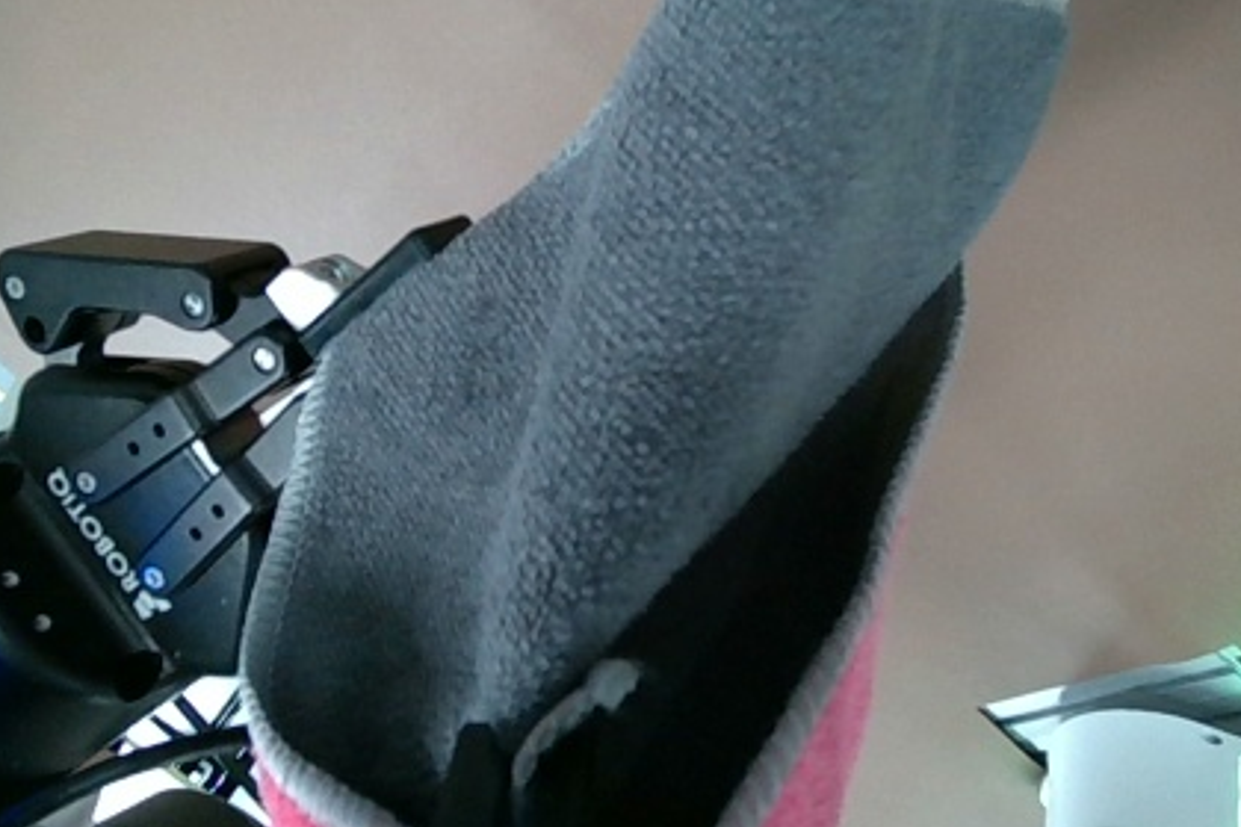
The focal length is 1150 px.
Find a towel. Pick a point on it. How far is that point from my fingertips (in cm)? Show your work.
Where the fingertips would meet: at (532, 792), depth ≈ 16.4 cm
Towel: at (604, 459), depth ≈ 15.8 cm
Ahead = object depth − fingertip depth = 15.8 − 16.4 = -0.6 cm
Right of the fingertips ≈ 1.0 cm
Down from the fingertips ≈ -4.8 cm
Straight-line distance = √(ahead² + right² + down²) = √((-0.6)² + 1.0² + (-4.8)²) = 4.9 cm
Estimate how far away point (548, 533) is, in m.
0.159
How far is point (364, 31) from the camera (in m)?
0.630
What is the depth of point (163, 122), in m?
0.764
